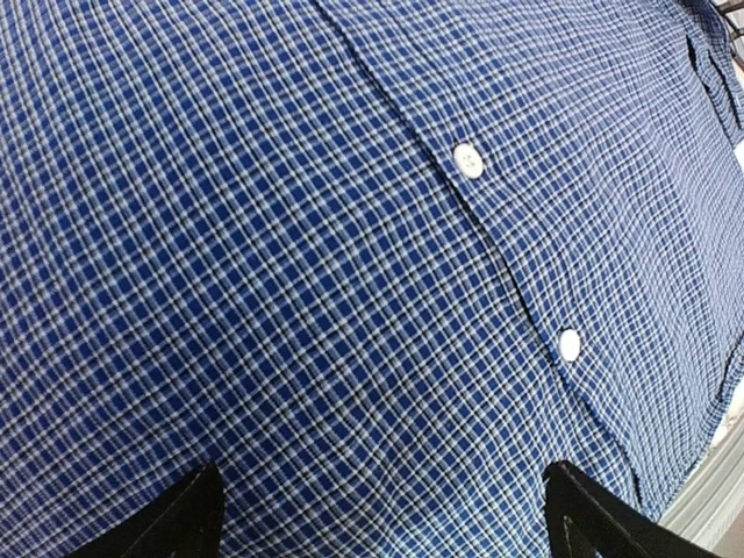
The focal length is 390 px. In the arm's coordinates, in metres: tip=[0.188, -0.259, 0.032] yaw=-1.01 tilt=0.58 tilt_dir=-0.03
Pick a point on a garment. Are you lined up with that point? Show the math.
Garment: at (262, 279)
Where the gripper would land: (359, 461)
Error right in the image: about -0.027 m
Error up in the image: about 0.056 m
Image right, in the arm's axes = (cos(yaw), sin(yaw)) = (cos(-1.01), sin(-1.01)) = (0.532, -0.847)
Image up, in the arm's axes = (-sin(yaw), cos(yaw)) = (0.847, 0.532)
Move = error right * image right + error up * image up = -0.027 * (0.532, -0.847) + 0.056 * (0.847, 0.532) = (0.033, 0.053) m
New position = tip + move = (0.188, -0.259) + (0.033, 0.053) = (0.221, -0.206) m
Distance to move = sqrt(0.033^2 + 0.053^2) = 0.062 m
Lined up (within 0.02 m)? 0.062 >= 0.02, so no
